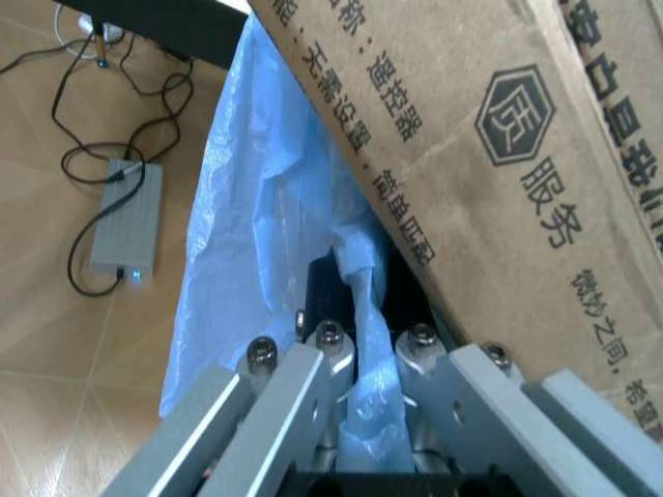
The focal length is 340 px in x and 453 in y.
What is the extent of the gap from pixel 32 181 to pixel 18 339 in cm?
32.0

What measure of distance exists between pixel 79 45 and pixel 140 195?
50.6 centimetres

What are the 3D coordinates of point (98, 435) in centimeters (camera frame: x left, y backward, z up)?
(47.4, -69.4, -28.9)

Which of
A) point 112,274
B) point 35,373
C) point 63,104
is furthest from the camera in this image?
point 63,104

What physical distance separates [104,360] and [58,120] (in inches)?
22.05

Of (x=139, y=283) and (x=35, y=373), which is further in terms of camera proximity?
(x=139, y=283)

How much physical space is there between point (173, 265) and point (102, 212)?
0.195 meters

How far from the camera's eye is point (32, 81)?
0.959 metres

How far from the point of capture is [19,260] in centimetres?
77.2

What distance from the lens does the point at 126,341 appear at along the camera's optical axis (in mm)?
780

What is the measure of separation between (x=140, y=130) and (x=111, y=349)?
20.19 inches

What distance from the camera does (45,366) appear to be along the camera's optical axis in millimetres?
711

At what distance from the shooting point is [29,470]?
0.639 meters

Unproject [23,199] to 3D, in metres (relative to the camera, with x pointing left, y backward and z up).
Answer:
(0.751, -0.826, 0.094)

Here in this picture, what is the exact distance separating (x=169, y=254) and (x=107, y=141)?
12.95 inches

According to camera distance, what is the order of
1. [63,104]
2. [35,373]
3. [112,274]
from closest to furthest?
[35,373] < [112,274] < [63,104]

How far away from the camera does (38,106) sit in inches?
36.89

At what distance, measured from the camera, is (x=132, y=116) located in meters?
1.025

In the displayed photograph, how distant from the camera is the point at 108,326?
0.779 metres

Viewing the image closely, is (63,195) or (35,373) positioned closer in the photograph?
(35,373)

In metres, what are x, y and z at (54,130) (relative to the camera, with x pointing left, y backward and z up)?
(0.754, -0.923, 0.247)

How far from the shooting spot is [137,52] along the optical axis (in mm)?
1136

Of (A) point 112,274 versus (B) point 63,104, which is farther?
(B) point 63,104
